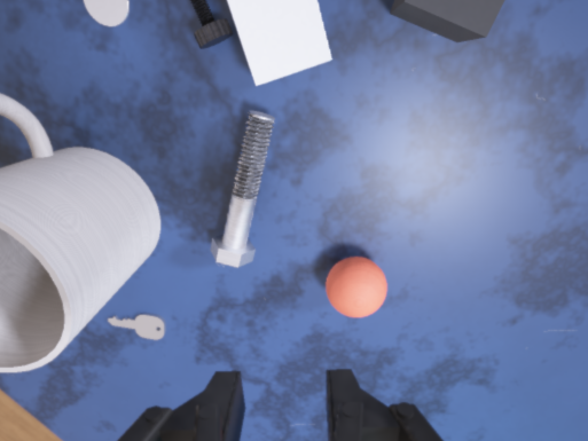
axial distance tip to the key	14.1 centimetres
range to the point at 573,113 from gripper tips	22.2 centimetres
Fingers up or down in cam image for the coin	Up
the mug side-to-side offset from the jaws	Left: 10.5 centimetres
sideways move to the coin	Left: 9.9 centimetres
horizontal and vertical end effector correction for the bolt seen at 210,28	Left: 4.1 centimetres, then up: 11.3 centimetres
